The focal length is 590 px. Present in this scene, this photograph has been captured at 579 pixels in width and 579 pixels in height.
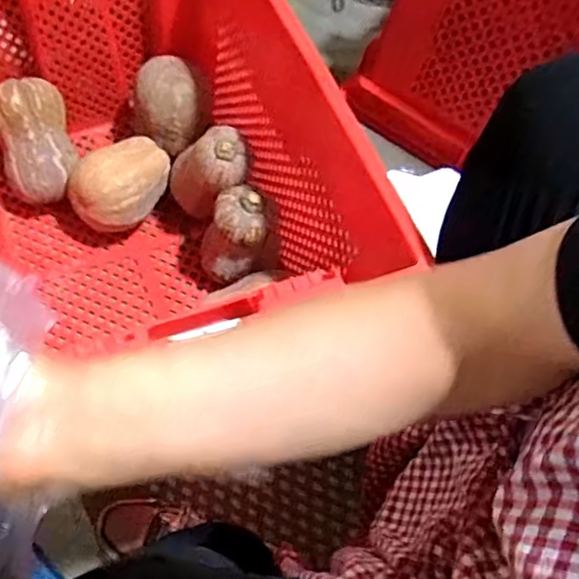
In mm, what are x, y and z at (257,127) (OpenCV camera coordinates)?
(-46, -216, 813)

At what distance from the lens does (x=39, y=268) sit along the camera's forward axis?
829 millimetres

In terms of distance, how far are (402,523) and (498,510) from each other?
216 mm

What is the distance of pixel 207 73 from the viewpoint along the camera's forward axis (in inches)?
35.90

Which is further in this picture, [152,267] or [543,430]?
[152,267]

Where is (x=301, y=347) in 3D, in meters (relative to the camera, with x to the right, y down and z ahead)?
(0.005, 0.030, 0.304)

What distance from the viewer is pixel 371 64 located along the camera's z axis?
39.78 inches

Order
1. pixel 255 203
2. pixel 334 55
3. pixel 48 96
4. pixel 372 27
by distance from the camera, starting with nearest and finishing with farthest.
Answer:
pixel 255 203
pixel 48 96
pixel 334 55
pixel 372 27

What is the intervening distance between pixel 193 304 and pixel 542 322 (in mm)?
612

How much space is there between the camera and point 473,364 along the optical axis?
0.311m

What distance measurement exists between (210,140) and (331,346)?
1.683 ft

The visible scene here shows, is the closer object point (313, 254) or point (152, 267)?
point (313, 254)

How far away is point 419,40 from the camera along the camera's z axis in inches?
37.71

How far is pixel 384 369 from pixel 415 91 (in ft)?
2.469

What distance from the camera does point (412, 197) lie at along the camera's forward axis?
1.002 meters

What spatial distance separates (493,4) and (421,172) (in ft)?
0.834

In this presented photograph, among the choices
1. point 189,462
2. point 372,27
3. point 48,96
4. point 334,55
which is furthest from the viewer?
point 372,27

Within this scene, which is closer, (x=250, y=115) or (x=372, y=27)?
(x=250, y=115)

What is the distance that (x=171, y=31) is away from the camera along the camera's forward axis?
886 millimetres

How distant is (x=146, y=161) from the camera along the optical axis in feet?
2.708

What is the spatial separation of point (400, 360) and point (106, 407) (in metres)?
0.146

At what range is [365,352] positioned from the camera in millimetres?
304

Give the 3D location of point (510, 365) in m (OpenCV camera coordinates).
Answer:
(0.108, 0.039, 0.308)
